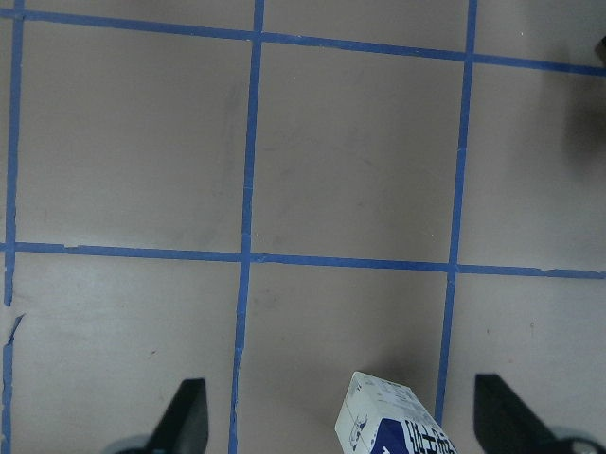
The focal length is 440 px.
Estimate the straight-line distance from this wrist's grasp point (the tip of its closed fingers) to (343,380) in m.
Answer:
0.37

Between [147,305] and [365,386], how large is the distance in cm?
25.2

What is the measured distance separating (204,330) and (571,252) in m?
0.44

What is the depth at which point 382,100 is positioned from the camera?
48.8cm

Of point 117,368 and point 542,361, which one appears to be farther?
point 542,361

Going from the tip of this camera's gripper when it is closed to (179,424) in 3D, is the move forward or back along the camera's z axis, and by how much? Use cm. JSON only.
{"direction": "back", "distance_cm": 4.3}

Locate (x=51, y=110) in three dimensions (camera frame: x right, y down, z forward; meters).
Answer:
(-0.263, -0.121, 0.455)

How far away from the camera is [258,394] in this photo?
1.635ft

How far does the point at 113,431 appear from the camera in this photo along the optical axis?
1.592 ft

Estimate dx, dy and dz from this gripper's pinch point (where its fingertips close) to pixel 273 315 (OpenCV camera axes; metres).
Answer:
(-0.047, 0.041, 0.333)

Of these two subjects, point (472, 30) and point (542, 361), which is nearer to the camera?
point (472, 30)

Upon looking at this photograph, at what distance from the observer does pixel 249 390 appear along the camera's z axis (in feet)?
1.63

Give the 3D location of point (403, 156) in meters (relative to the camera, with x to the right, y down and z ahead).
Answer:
(0.111, -0.079, 0.495)

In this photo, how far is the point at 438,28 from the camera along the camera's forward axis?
48.8 centimetres

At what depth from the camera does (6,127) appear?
45.2 centimetres

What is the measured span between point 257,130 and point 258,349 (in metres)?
0.24

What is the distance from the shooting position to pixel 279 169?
482mm

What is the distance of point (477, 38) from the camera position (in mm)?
493

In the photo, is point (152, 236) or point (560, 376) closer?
point (152, 236)

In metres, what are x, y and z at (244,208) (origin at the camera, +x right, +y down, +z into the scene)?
(-0.066, -0.020, 0.482)

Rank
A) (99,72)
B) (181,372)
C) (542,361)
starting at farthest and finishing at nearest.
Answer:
(542,361)
(181,372)
(99,72)

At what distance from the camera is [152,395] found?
0.49 metres

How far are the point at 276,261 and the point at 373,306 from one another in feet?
0.40

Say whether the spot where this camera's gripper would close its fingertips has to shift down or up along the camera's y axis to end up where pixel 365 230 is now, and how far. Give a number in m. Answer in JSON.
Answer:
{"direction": "up", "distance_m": 0.054}

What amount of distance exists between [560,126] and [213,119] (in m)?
0.40

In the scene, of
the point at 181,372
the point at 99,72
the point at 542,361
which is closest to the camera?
the point at 99,72

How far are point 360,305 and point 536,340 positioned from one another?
221 millimetres
